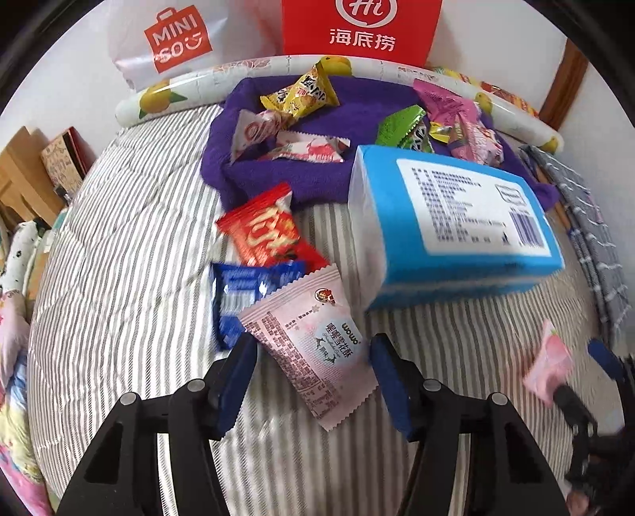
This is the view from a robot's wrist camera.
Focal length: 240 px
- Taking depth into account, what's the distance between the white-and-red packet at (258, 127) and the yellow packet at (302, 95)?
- 109 millimeters.
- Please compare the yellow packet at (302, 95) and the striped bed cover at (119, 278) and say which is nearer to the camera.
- The striped bed cover.
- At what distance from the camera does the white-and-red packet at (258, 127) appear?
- 143 millimeters.
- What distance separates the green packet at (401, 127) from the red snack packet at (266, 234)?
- 136 millimeters.
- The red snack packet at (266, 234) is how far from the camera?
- 141 millimeters.
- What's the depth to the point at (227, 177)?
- 144 millimeters.
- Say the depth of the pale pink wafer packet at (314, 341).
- 116 millimeters.
